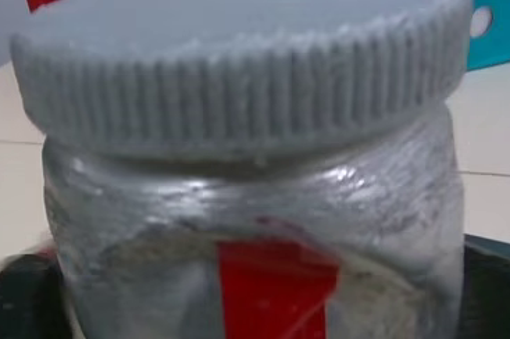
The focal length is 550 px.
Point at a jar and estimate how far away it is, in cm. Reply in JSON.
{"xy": [253, 188], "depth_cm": 5.5}
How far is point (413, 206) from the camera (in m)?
0.06
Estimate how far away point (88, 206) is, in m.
0.06
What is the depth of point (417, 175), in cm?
5.8
